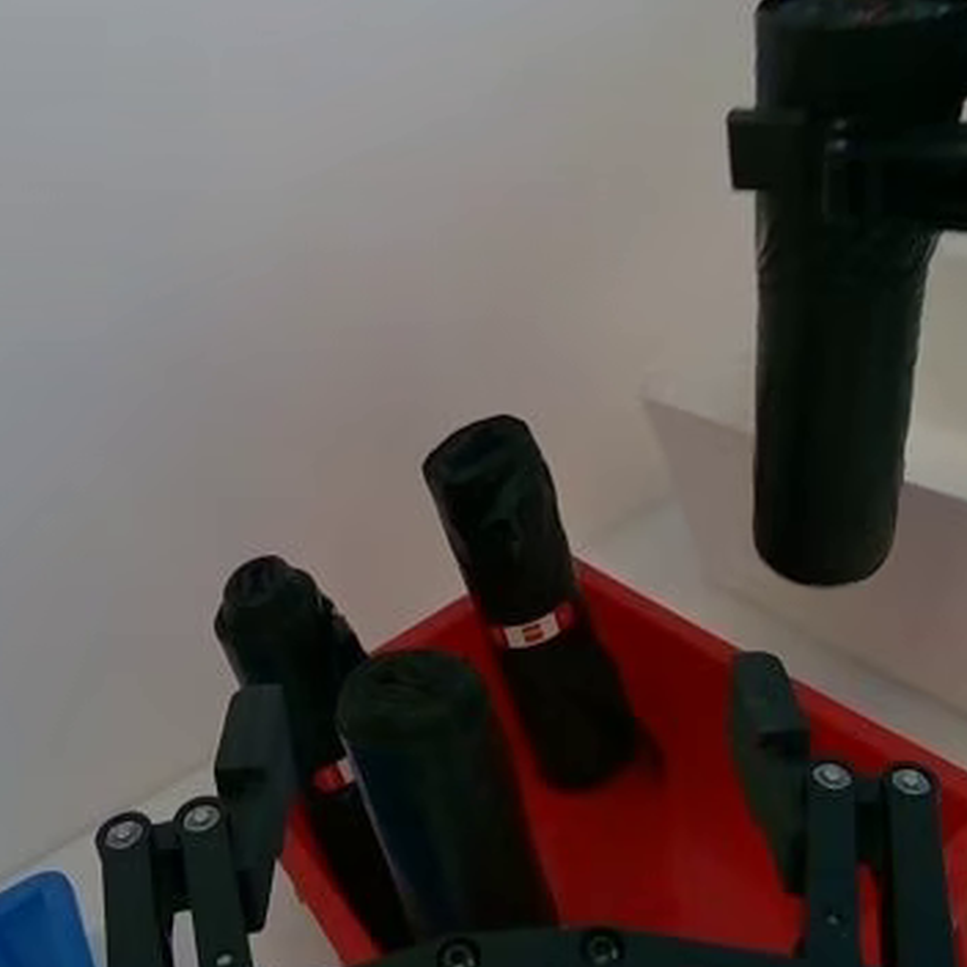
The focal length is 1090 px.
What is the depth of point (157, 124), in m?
0.479
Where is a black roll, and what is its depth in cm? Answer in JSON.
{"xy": [438, 809], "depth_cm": 27.6}
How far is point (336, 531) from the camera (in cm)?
55.8
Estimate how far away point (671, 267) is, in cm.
63.0
